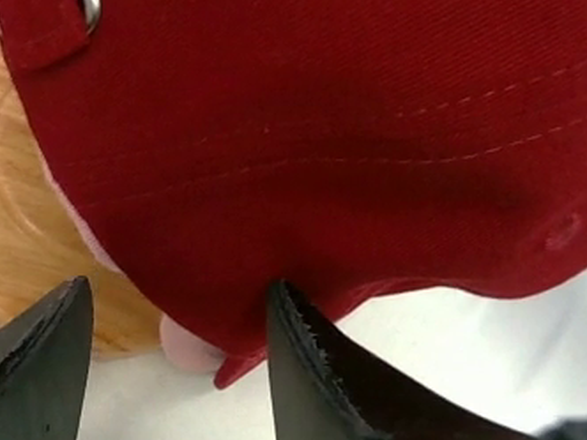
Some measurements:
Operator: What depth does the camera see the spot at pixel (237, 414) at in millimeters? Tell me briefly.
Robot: Maybe 290 mm.
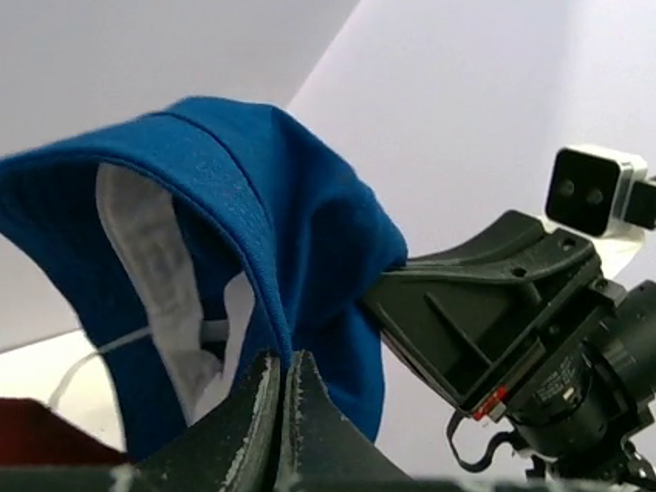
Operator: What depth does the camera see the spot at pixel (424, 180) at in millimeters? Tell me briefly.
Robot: Maybe 976 mm.
